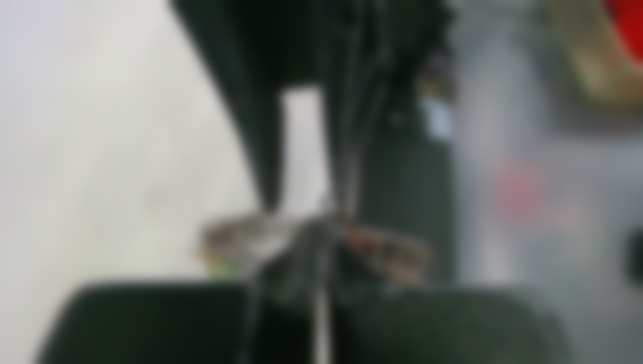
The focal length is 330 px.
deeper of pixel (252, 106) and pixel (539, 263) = pixel (539, 263)
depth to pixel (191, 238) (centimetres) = 37
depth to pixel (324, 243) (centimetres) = 11
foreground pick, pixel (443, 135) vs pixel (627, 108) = pixel (443, 135)
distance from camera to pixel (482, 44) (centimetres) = 57
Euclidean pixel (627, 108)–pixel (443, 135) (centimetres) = 35
